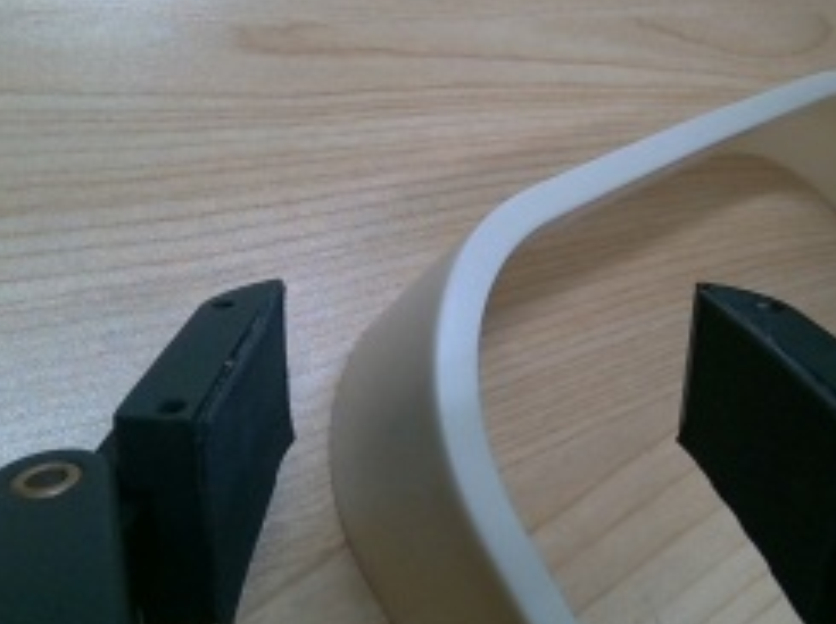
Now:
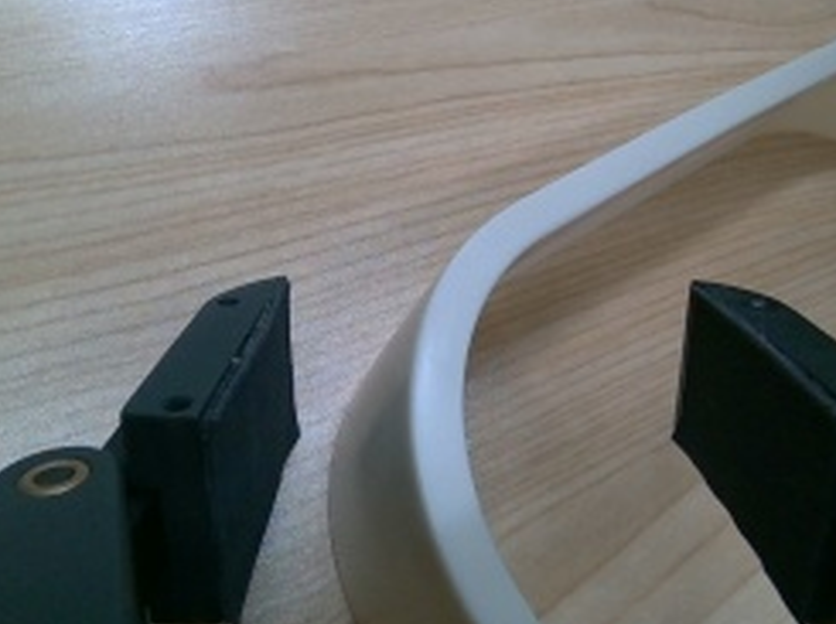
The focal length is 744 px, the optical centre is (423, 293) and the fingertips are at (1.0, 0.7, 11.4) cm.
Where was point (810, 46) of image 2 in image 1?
[774, 78]
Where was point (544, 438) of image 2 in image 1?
[517, 400]
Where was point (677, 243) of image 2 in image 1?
[642, 242]
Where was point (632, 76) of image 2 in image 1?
[617, 86]
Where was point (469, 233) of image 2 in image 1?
[476, 212]
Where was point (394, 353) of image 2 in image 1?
[405, 316]
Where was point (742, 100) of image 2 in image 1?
[718, 122]
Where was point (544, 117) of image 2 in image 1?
[537, 113]
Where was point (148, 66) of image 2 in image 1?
[184, 17]
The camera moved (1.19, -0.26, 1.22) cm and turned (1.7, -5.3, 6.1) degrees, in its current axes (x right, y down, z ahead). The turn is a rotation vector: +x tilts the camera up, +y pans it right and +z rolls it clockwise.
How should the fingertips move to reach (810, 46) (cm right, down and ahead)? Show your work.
In image 1: (774, 78)
Lens distortion: small, but the point shifts too little to triangulate reliably
Depth: about 20.2 cm
Right of the camera = (x - centre x) * depth / focal length = (810 - 423) * 20.2 / 744 = 10.5 cm
Down from the camera = (y - centre y) * depth / focal length = (46 - 293) * 20.2 / 744 = -6.7 cm
Offset = (right, down, depth) - fingertips = (10.5, -6.7, 20.2) - (1.0, 0.7, 11.4) = (9.5, -7.4, 8.8) cm
Is that point where the fingertips would close? no
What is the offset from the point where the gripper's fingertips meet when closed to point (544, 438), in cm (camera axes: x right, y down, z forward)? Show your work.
In image 1: (517, 400)
Lens distortion: small
Corrected for the turn = (517, 400) rotated by (-1.7, 5.3, -6.1) degrees = (601, 410)
Disparity in x = 601 - 544 = 57 px
Pixels from centre = 601 - 423 = 178 px
Depth = (focal length * move right - pixels from centre * move ahead) / disparity = (744 * 1.19 - 178 * 1.22) / 57 = (885.36 - 217.16) / 57 = 668.2 / 57 = 11.7 cm
Right of the camera = (x - centre x) * depth / focal length = (544 - 423) * 11.7 / 744 = 1.9 cm
Down from the camera = (y - centre y) * depth / focal length = (438 - 293) * 11.7 / 744 = 2.3 cm
Offset = (right, down, depth) - fingertips = (1.9, 2.3, 11.7) - (1.0, 0.7, 11.4) = (0.9, 1.6, 0.3) cm
Is that point where the fingertips would close? maybe
